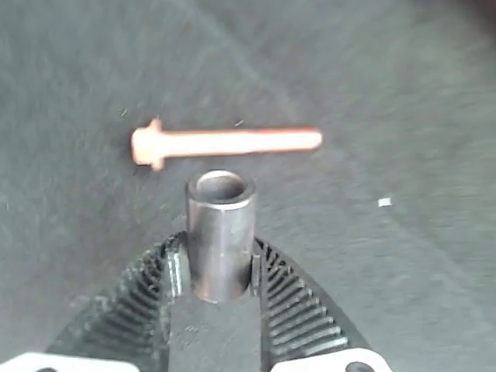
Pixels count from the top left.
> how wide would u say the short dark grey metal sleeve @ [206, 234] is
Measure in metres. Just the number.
0.018
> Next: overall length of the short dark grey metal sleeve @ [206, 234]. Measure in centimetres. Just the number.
3.9
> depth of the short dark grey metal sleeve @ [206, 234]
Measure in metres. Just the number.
0.105
